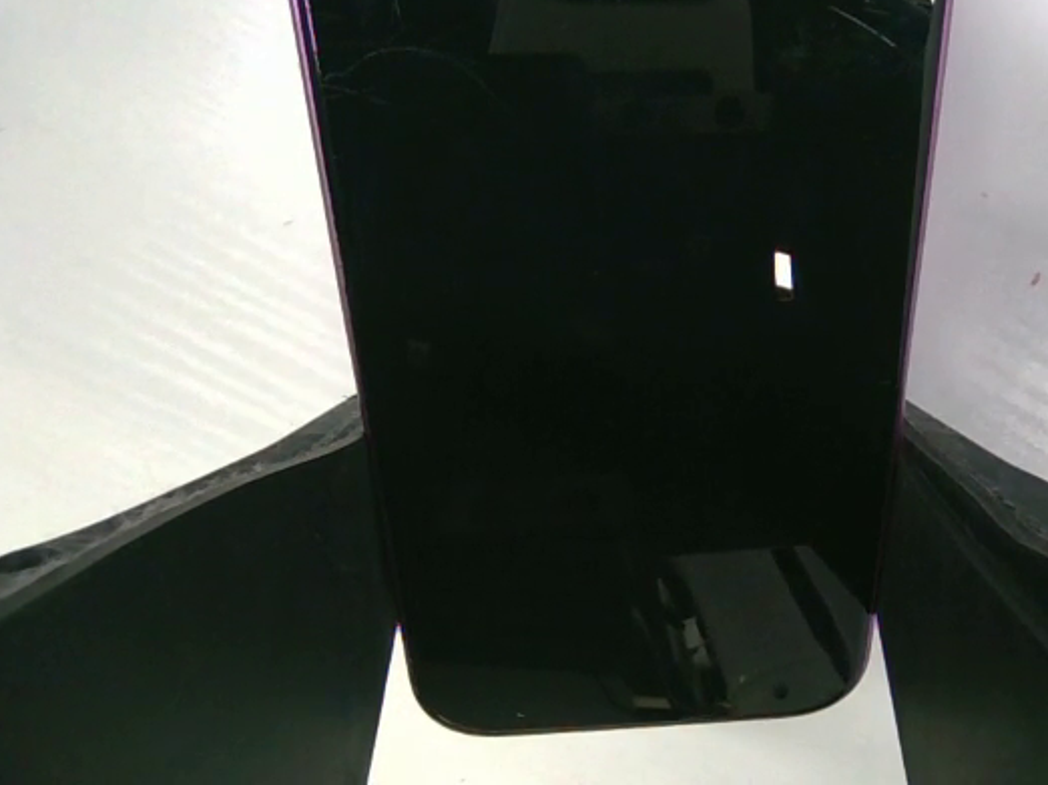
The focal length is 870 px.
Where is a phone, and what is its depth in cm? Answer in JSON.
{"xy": [617, 3], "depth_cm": 8.8}
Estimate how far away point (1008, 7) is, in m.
0.127
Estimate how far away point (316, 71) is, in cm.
9.0
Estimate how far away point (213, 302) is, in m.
0.163
